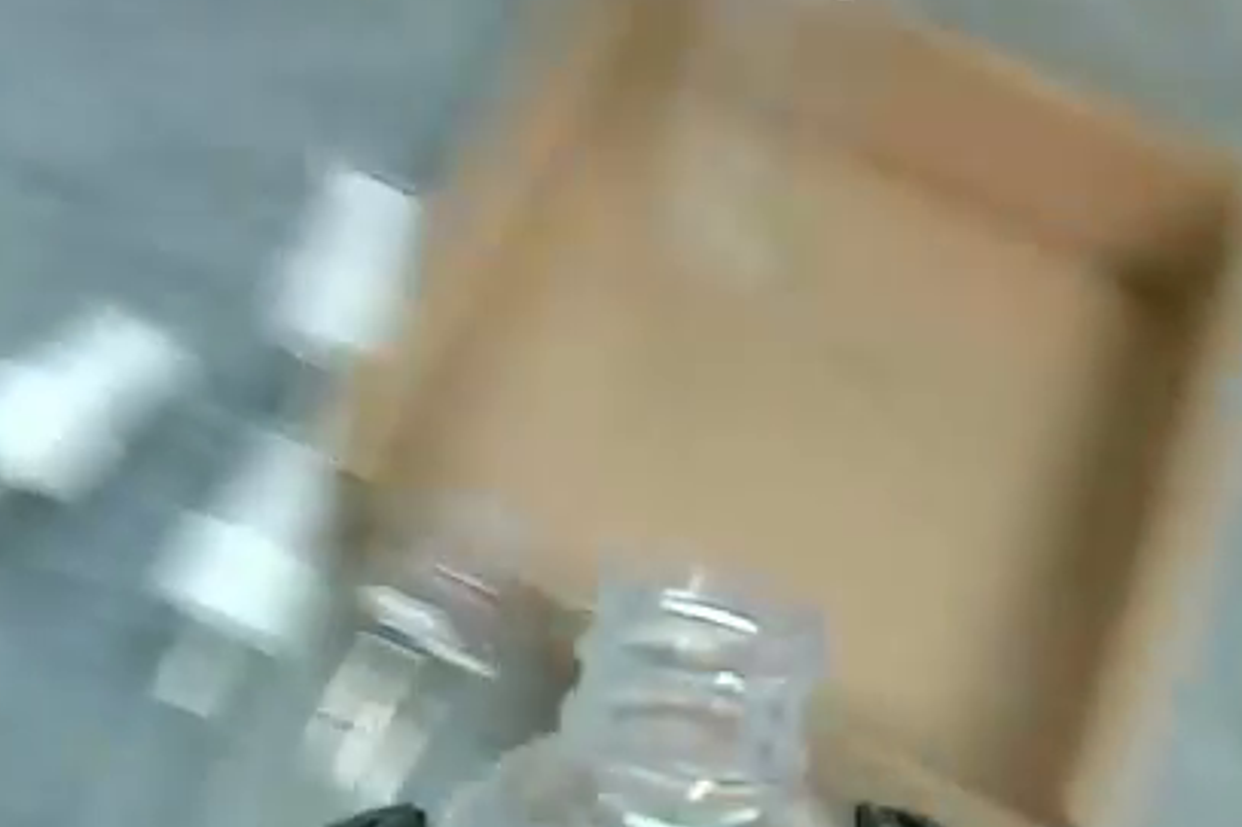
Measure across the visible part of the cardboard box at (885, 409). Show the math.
True span ≈ 16.0 cm
Edges: (437, 210), (1209, 553)
Span in pixels = √((1209 − 437)² + (553 − 210)²) = 845 px
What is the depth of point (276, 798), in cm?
26.4
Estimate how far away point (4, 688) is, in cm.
26.4
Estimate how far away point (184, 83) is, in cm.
31.5
